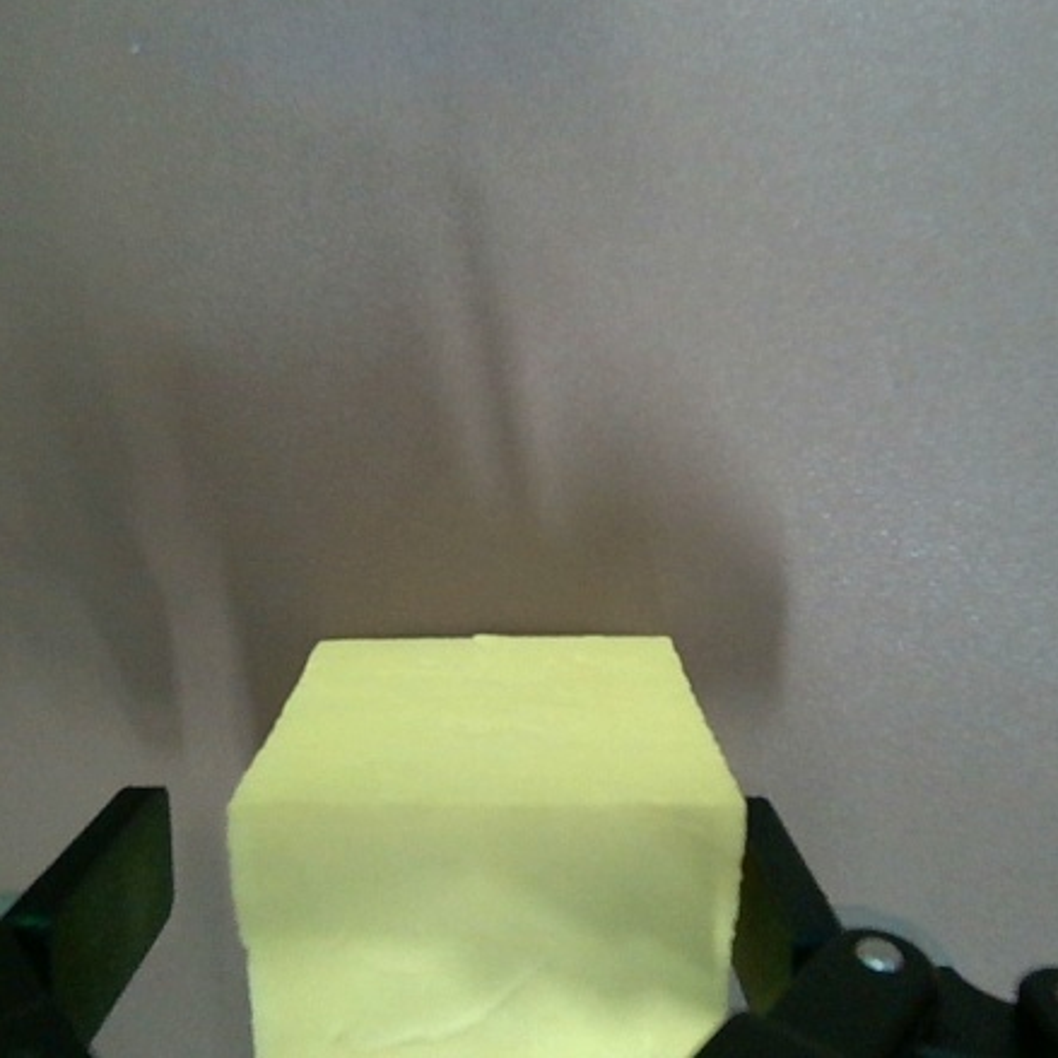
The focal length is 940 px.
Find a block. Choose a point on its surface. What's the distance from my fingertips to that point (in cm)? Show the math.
Where the fingertips would meet: pixel (447, 842), depth ≈ 16.4 cm
Block: pixel (490, 827), depth ≈ 11.5 cm
Ahead = object depth − fingertip depth = 11.5 − 16.4 = -4.9 cm
Right of the fingertips ≈ 0.8 cm
Down from the fingertips ≈ -2.0 cm
Total distance = √(ahead² + right² + down²) = √((-4.9)² + 0.8² + (-2.0)²) = 5.4 cm
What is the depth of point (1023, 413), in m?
0.153
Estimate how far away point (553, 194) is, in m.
0.155
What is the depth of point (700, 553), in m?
0.163
